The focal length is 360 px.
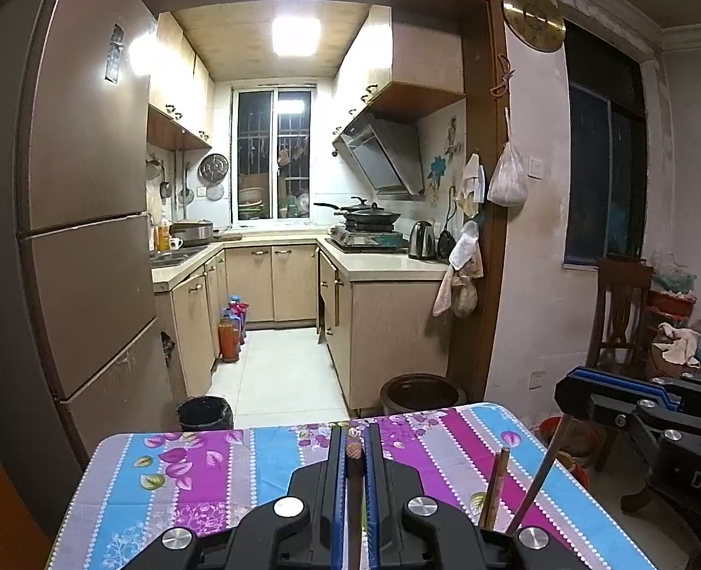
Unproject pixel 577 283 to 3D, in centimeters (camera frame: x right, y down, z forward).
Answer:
(109.7, -4.3, 152.7)

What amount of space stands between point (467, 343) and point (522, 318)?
0.291 metres

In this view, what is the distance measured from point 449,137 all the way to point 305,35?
1365 millimetres

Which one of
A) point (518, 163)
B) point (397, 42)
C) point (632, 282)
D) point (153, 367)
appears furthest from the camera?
point (632, 282)

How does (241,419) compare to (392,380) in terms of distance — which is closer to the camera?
(392,380)

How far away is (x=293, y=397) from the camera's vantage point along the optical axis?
80.86 inches

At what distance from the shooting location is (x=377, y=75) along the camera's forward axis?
64.11 inches

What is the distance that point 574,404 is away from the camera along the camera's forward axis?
0.138 meters

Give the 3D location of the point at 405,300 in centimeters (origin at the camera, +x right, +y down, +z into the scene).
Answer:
(25.2, 6.9, 166.6)

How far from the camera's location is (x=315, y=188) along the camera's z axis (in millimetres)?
3422

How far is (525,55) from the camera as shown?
1217 millimetres

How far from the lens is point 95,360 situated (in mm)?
694

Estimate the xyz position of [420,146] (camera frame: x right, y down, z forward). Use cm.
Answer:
(43.2, -87.7, 214.7)

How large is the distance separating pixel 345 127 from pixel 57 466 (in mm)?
2554

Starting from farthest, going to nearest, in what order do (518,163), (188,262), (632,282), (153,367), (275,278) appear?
1. (275,278)
2. (188,262)
3. (632,282)
4. (518,163)
5. (153,367)

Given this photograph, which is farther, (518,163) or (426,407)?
(426,407)

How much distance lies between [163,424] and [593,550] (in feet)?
4.039

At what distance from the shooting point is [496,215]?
4.487ft

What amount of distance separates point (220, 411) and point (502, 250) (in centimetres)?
139.2

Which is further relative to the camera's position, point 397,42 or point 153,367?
point 397,42

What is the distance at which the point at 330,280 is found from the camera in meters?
2.252

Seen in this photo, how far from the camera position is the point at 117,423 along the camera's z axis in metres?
0.745

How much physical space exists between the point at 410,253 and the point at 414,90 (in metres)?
0.880
